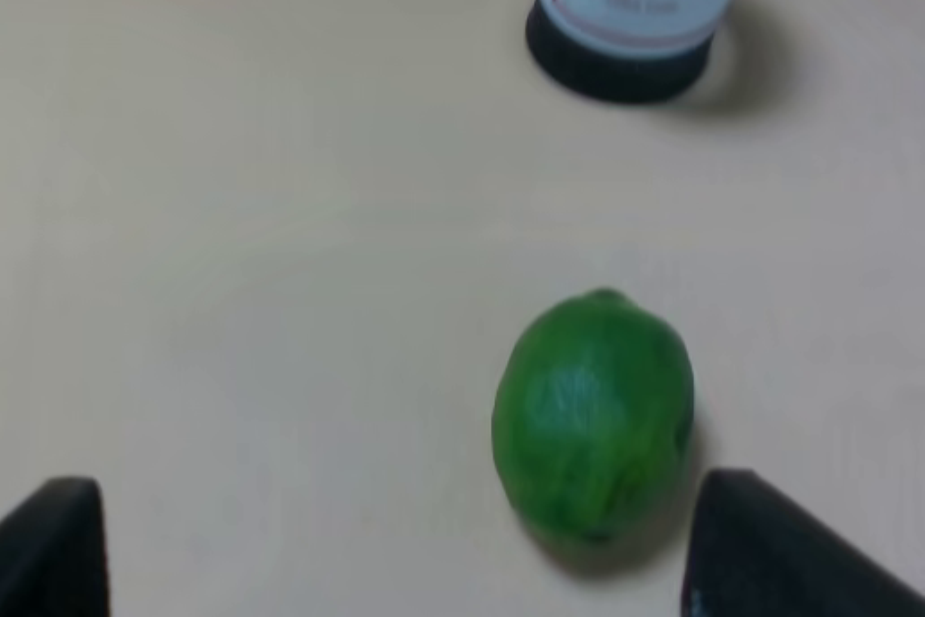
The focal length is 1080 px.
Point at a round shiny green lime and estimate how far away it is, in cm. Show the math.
Position in the image: (594, 418)
Endpoints: (564, 537), (621, 295)
Apparent size = √((621 - 564)² + (537 - 295)²) = 249 px
Real size ≈ 7.8 cm
Depth = focal length · real size / apparent size = 1080 · 7.8 / 249 = 33.8 cm
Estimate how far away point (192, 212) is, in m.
0.428
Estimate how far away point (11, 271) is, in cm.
41.1
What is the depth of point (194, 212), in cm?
42.8
